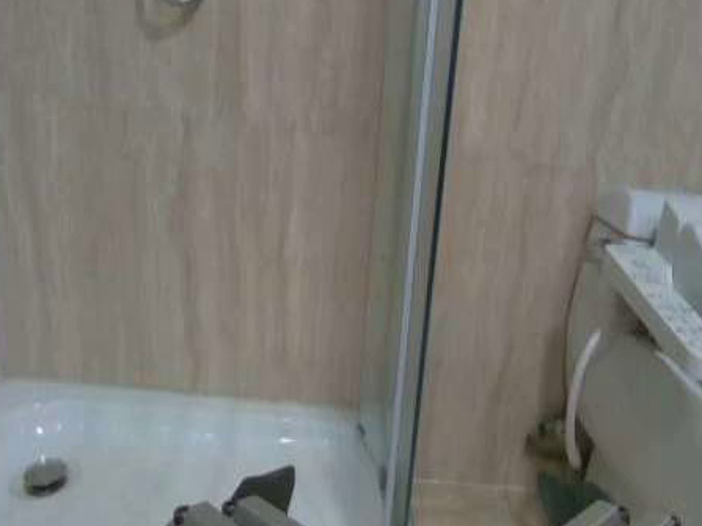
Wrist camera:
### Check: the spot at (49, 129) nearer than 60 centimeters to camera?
no

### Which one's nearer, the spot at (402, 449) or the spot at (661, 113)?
the spot at (402, 449)

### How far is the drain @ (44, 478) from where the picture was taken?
roughly 97.4 centimeters

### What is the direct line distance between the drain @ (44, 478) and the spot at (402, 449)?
roughly 68.7 centimeters

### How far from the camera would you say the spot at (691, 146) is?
roughly 106.8 centimeters

